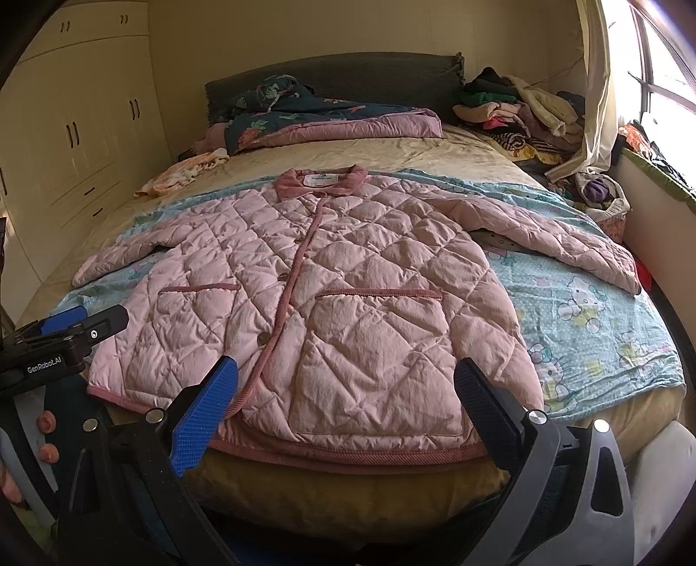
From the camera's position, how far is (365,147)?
40.57 inches

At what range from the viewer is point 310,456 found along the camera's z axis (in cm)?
18.8

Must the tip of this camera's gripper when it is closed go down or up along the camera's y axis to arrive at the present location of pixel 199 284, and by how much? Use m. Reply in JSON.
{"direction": "up", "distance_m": 0.039}

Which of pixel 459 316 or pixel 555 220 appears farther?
pixel 555 220

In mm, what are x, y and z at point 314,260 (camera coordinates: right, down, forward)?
(-45, -35, 365)

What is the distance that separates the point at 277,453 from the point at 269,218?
0.433 metres

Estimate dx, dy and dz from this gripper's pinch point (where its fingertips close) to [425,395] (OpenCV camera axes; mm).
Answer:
(63, 53, 70)

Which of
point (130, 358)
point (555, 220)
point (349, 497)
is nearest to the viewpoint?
point (349, 497)

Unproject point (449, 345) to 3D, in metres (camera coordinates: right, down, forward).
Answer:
(0.098, 0.058, 0.238)

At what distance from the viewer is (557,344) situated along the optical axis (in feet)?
0.802

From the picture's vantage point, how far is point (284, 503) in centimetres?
18.0

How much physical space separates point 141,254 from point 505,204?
79.4 cm

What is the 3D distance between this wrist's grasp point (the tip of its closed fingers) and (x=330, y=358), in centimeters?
11.1

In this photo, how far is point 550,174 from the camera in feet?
4.040

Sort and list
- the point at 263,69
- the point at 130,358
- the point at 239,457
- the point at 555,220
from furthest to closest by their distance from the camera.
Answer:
the point at 263,69 > the point at 555,220 > the point at 130,358 > the point at 239,457

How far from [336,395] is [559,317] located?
30.4 centimetres

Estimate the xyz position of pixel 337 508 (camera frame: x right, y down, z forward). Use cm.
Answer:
(-0.8, 19.6, 17.4)

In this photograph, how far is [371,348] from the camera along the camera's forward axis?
0.239 metres

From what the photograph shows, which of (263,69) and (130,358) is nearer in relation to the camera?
(130,358)

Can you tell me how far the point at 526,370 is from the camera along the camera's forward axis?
0.197m

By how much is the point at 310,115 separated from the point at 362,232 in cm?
124.2

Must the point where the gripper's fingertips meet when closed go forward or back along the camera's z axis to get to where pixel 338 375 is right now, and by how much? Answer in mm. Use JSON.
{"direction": "forward", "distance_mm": 90}

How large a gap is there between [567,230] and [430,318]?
41.9 cm

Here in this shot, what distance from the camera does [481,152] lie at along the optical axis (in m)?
0.933

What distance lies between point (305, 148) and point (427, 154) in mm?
575

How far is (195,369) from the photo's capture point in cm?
23.7

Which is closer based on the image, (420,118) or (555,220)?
(555,220)
